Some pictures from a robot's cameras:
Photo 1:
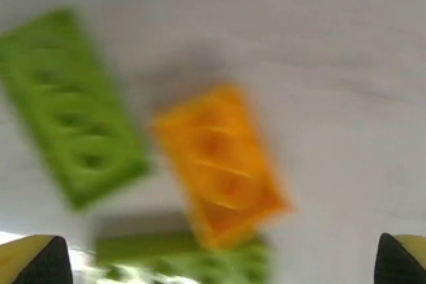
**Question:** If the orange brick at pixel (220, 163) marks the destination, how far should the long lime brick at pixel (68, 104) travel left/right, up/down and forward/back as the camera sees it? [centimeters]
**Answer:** 5 centimetres to the right, 2 centimetres down, 0 centimetres forward

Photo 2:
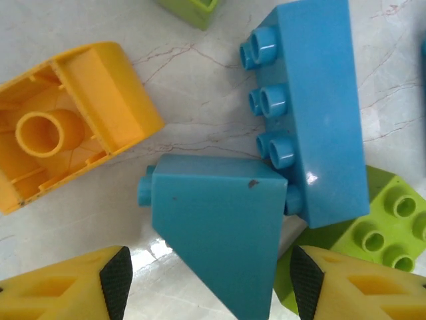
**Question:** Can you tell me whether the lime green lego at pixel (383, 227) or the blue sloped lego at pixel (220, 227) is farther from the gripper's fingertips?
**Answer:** the lime green lego

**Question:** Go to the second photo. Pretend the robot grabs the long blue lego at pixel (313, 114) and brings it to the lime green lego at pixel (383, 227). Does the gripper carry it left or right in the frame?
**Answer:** right

